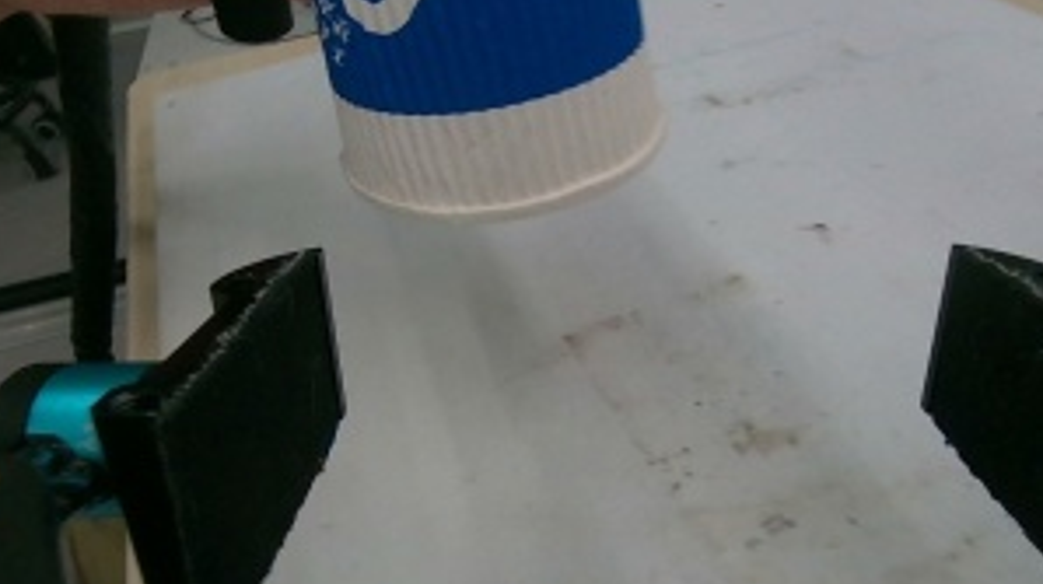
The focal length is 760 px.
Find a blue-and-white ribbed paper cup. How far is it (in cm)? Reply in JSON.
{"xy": [477, 5], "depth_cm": 13.5}
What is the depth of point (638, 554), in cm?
21.0
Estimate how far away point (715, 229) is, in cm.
31.8
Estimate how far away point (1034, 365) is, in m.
0.085
